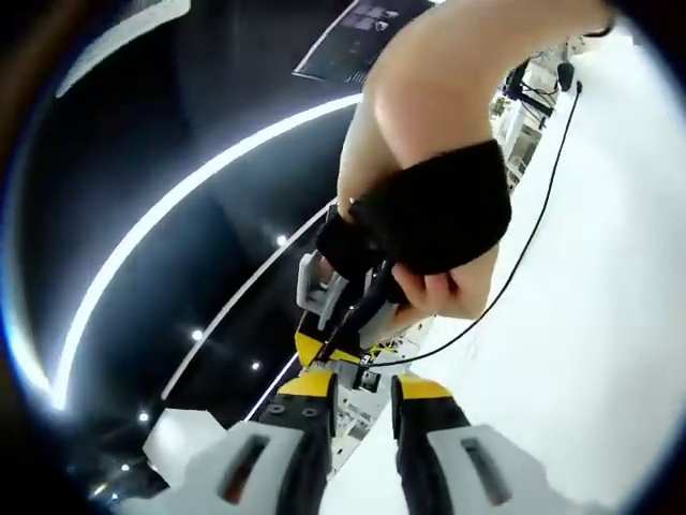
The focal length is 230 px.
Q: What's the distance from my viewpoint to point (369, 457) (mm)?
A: ~470 mm.
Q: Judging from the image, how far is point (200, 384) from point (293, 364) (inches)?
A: ~94.3 in.
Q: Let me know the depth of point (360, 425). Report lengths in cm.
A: ~195.4 cm.
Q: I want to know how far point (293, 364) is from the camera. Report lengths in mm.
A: ~4708 mm.
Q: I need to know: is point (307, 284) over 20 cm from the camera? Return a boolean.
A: False
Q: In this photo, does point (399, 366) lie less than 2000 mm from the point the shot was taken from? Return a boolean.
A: True
